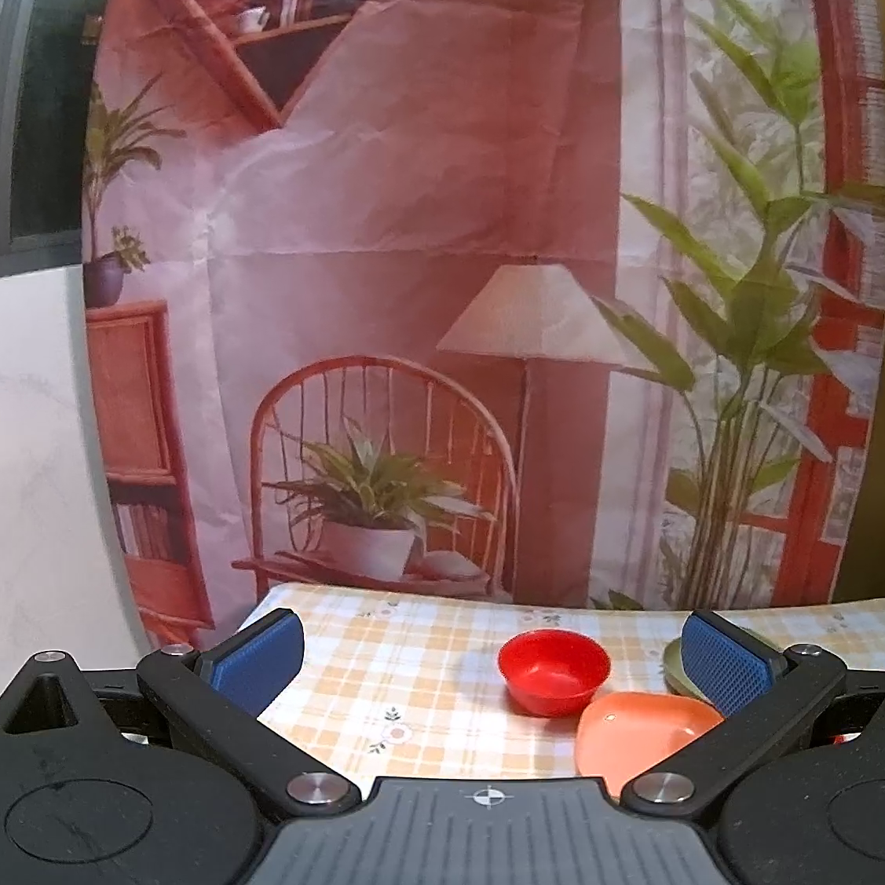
Tell me how wide the red bowl at 551,670 is.
1) 235 mm
2) 107 mm
3) 1127 mm
4) 515 mm
Answer: 2
